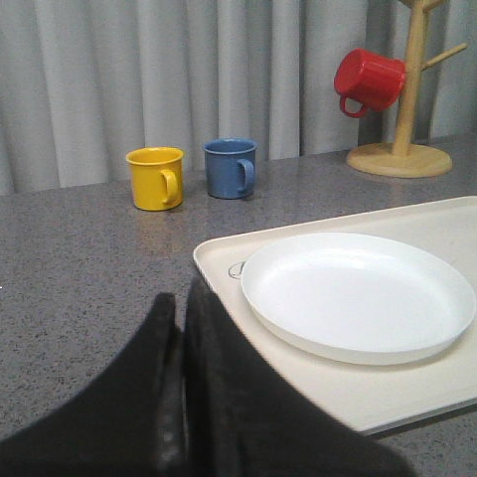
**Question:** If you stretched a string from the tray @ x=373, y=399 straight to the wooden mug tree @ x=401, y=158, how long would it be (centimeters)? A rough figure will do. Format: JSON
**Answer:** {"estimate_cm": 53}

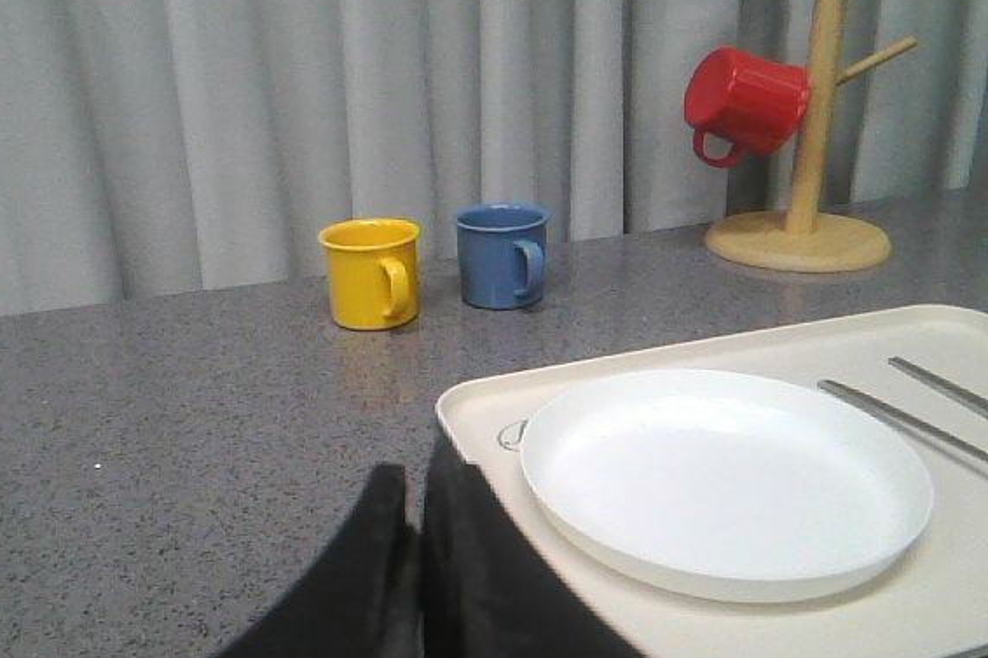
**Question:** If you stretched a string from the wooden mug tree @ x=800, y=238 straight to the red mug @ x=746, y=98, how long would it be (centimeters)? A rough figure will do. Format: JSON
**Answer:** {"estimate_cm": 15}

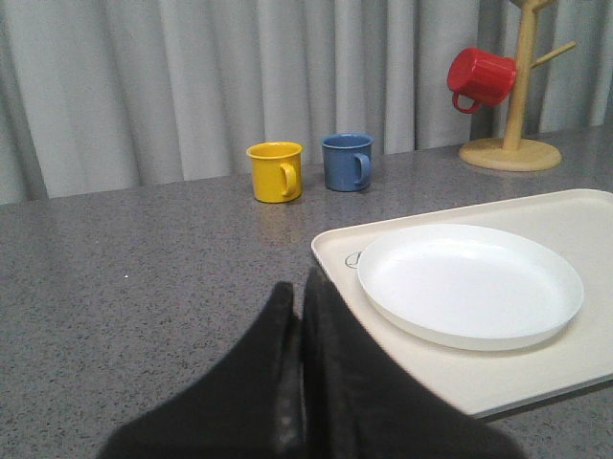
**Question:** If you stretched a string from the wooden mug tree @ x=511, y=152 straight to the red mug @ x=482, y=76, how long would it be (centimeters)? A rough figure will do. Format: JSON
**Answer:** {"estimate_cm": 15}

